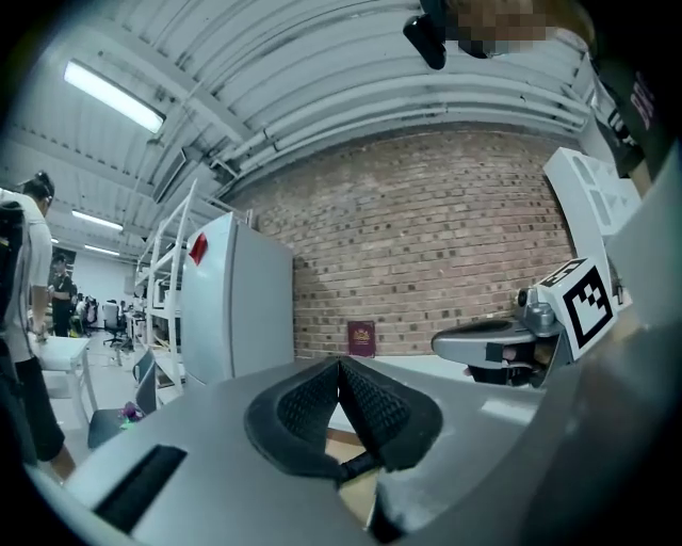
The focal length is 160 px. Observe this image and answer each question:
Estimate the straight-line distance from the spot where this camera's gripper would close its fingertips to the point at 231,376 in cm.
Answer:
79.8

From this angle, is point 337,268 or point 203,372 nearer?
point 203,372

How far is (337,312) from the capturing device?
1.056 meters

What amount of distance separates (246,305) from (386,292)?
2.585ft

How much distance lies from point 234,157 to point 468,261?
2210 mm

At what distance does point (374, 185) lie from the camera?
1.102 m

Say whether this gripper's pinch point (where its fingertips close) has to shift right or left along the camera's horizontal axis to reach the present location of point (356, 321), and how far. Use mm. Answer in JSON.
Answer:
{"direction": "right", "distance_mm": 90}

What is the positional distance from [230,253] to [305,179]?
3.475ft

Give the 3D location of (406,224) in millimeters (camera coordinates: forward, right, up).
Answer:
(984, 431, 332)

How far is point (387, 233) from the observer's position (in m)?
1.019

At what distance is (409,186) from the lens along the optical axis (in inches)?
39.70

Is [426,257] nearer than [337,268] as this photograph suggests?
Yes

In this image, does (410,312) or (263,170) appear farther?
(263,170)

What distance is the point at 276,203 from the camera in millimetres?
1431

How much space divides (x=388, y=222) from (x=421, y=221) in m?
0.217

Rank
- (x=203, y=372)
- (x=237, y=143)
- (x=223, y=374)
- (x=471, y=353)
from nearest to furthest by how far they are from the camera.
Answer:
(x=471, y=353) < (x=223, y=374) < (x=203, y=372) < (x=237, y=143)

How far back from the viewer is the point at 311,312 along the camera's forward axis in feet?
3.682

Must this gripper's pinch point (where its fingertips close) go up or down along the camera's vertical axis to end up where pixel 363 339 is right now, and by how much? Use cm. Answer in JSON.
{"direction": "down", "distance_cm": 33.4}

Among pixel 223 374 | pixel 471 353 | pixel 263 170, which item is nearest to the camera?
pixel 471 353

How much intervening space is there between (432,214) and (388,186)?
380 mm

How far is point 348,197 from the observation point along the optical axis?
1.158 meters

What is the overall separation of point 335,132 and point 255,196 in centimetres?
107.8

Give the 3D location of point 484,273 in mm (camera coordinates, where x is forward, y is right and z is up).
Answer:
(776, 859, 10)

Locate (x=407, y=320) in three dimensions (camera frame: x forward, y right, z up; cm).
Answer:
(90.0, 39.9, -27.0)

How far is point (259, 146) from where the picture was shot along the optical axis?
1.284 m

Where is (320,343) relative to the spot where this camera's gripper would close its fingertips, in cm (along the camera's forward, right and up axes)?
(95.4, -14.9, -42.5)

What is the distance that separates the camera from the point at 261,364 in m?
0.760
